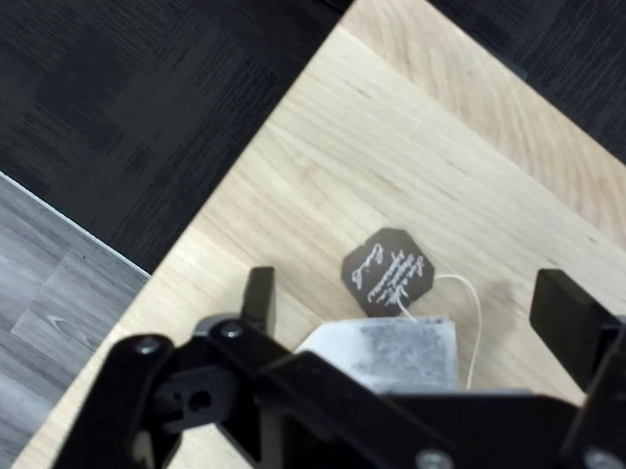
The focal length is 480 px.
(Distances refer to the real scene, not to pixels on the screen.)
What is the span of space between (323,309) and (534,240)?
7.9 cm

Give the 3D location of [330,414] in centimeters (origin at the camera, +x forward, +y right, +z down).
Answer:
(8.1, 0.3, 3.1)

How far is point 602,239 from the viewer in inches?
6.74

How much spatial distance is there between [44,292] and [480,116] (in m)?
1.044

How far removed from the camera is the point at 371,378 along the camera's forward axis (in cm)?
16.7

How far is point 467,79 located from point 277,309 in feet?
0.337

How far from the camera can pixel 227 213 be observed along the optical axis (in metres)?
0.163

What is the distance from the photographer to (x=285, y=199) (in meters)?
0.163

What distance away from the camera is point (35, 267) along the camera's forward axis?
38.89 inches

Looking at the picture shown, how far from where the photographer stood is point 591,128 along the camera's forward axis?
107.4 centimetres

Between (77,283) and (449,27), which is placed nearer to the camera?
(449,27)

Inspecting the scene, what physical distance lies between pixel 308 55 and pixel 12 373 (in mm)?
908

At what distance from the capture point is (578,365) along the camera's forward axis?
134mm

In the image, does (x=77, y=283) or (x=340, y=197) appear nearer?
(x=340, y=197)

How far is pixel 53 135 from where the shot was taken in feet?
3.168

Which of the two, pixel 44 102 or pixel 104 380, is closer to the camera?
pixel 104 380

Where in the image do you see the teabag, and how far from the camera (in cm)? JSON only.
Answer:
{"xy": [401, 352], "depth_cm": 16.1}

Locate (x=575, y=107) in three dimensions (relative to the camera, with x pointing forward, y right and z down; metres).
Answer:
(1.066, 0.586, -0.285)
